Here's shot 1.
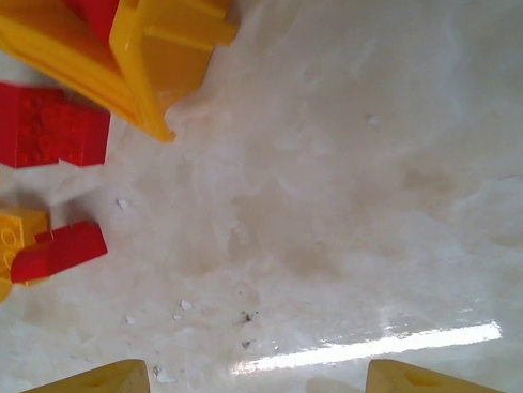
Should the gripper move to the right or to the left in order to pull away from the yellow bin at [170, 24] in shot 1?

Right.

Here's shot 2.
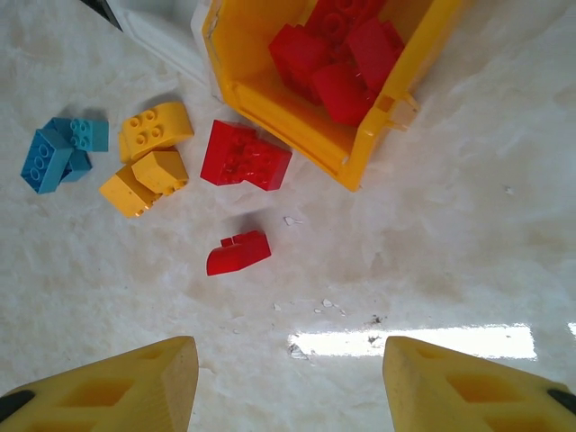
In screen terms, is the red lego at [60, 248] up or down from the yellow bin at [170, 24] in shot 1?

Down.

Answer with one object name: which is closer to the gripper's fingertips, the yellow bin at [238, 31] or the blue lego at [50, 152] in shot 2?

The yellow bin.

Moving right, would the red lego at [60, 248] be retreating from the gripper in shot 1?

No.

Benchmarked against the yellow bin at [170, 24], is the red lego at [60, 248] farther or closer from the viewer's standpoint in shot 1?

Farther.

